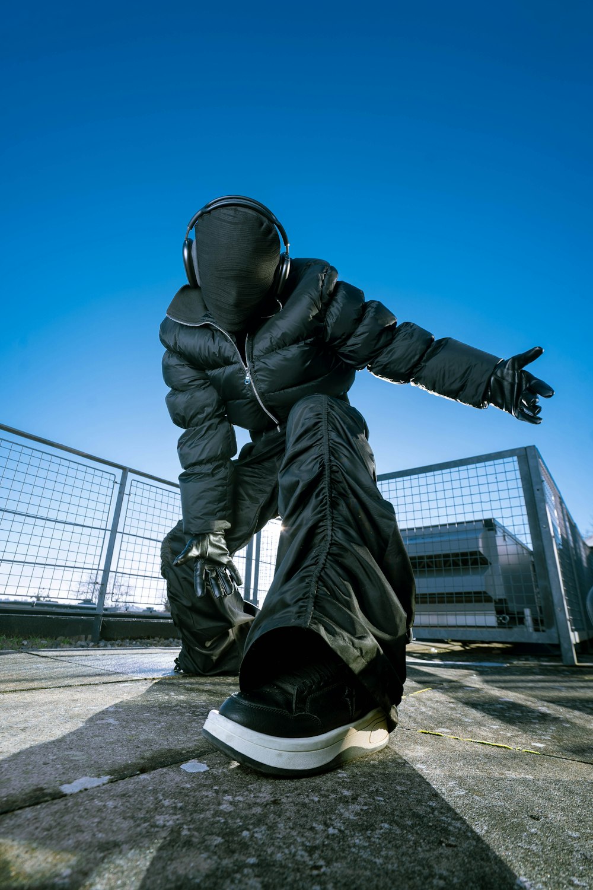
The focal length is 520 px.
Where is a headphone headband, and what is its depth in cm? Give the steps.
Pixel: (240, 204)
Endpoints: (203, 206), (281, 222)
Span in pixels = √((281 − 203)² + (222 − 206)²) = 80 px
Actual span ≈ 16.8 cm
Distance = focal length × actual span / span in pixels = 520 × 16.8 / 80 = 109.2 cm
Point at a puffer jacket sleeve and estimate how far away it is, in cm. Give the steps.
Pixel: (200, 446)
Endpoints: (182, 357), (214, 530)
Span in pixels = √((214 − 182)² + (530 − 357)²) = 176 px
Actual span ≈ 42.6 cm
Distance = focal length × actual span / span in pixels = 520 × 42.6 / 176 = 125.9 cm
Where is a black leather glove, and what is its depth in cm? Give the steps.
Pixel: (518, 387)
Endpoints: (515, 355), (522, 419)
Span in pixels = √((522 − 515)² + (419 − 355)²) = 64 px
Actual span ≈ 12.8 cm
Distance = focal length × actual span / span in pixels = 520 × 12.8 / 64 = 104.0 cm
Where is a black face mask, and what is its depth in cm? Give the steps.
Pixel: (236, 263)
Endpoints: (235, 330), (236, 207)
Span in pixels = √((236 − 235)² + (330 − 207)²) = 123 px
Actual span ≈ 26.7 cm
Distance = focal length × actual span / span in pixels = 520 × 26.7 / 123 = 112.9 cm
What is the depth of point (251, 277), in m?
1.142
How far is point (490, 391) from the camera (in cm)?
106.6
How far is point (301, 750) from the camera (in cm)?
56.7
